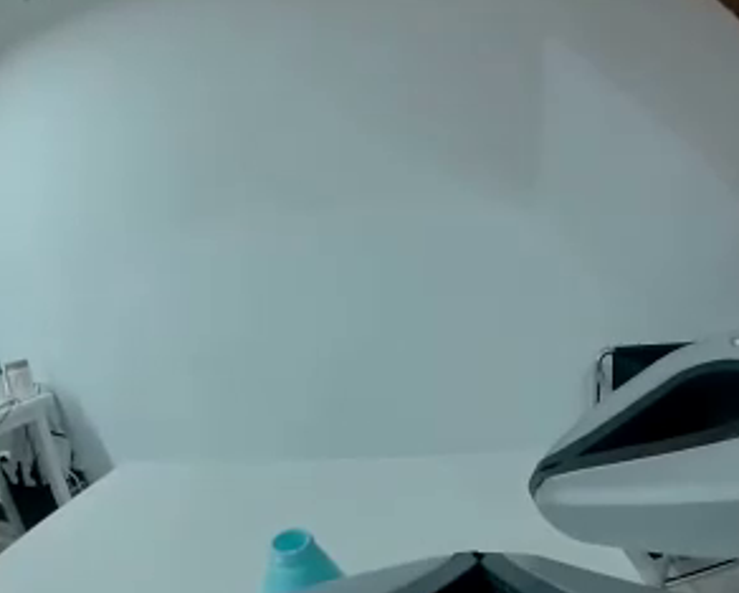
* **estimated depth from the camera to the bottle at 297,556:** 19cm
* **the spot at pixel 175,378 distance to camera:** 143cm
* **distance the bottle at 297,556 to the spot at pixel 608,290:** 132cm
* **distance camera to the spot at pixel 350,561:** 35cm
